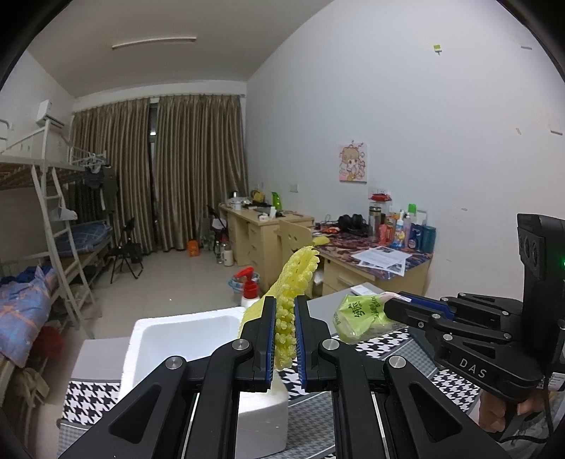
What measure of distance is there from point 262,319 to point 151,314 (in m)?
2.078

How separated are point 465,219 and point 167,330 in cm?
130.6

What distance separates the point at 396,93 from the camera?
1031mm

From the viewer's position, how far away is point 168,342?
0.865 feet

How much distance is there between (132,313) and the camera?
1.628 m

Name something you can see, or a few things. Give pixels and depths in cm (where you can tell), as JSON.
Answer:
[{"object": "white foam box", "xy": [148, 338], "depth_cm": 23.9}, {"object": "yellow foam fruit net", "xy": [293, 278]}]

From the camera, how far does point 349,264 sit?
925 mm

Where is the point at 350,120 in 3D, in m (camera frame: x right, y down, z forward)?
(0.523, -0.987, 1.455)

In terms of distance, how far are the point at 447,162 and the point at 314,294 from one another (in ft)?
3.636

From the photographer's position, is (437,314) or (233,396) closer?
(233,396)

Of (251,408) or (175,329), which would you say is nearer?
(251,408)

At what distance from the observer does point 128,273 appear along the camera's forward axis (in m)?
2.464

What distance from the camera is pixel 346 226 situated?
1432 millimetres

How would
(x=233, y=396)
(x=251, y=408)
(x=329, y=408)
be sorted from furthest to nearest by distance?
(x=329, y=408), (x=251, y=408), (x=233, y=396)

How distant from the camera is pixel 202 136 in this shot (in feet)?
10.523

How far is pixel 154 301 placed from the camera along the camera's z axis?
6.171ft

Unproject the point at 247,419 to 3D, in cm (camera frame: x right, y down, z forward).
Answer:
(-3.4, 15.9, 15.0)

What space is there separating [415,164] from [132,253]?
11.269 ft
